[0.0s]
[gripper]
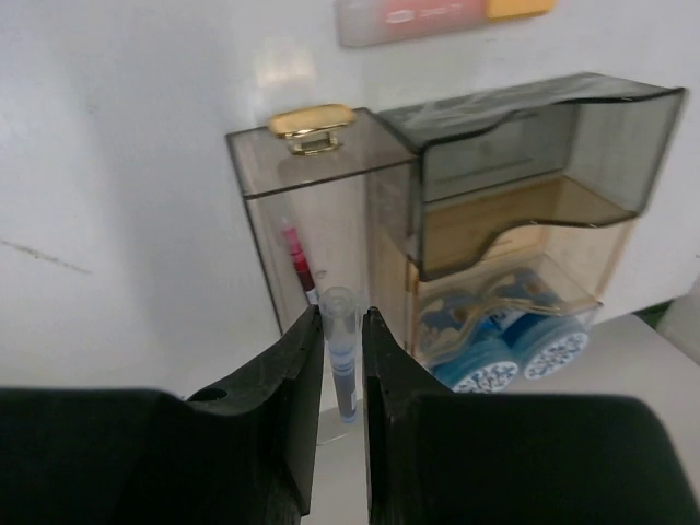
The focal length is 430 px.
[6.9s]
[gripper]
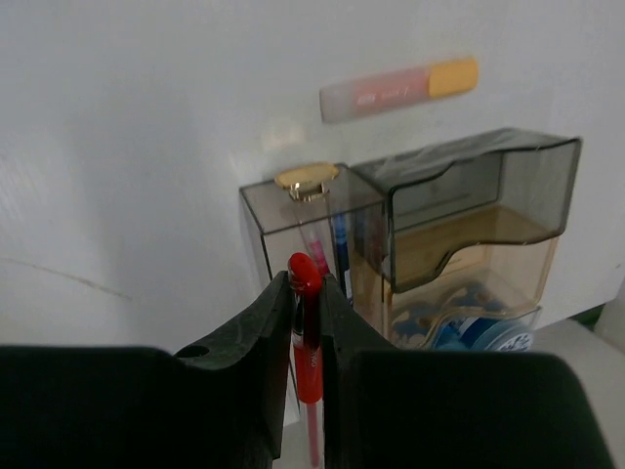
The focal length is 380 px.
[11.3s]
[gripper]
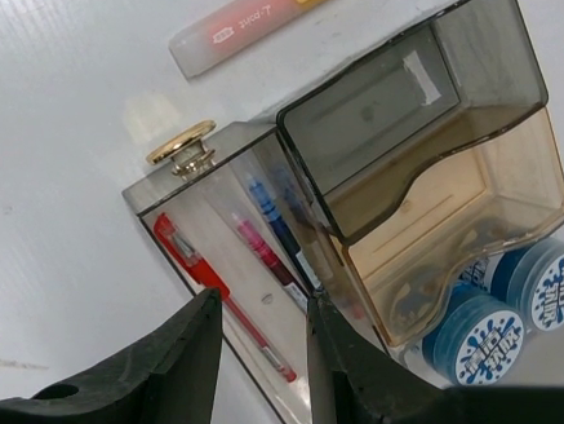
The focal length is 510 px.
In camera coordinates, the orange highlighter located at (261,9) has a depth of 0.284 meters.
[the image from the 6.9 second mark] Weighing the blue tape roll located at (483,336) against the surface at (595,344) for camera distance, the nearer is the blue tape roll located at (483,336).
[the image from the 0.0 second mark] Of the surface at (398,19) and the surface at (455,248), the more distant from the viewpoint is the surface at (455,248).
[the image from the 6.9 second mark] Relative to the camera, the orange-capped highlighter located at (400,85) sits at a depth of 0.255 meters.
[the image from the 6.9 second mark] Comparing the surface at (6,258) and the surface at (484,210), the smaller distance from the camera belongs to the surface at (6,258).
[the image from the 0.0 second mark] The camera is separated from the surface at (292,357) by 0.097 meters.
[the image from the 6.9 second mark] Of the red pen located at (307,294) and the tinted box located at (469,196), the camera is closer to the red pen.
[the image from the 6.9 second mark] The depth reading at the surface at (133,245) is 0.252 meters.
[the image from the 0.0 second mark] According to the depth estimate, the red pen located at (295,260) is 0.276 meters from the camera.
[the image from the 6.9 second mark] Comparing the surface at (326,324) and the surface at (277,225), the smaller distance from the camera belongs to the surface at (326,324).
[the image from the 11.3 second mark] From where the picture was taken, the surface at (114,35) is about 0.268 meters away.
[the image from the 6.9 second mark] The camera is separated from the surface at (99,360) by 0.034 meters.
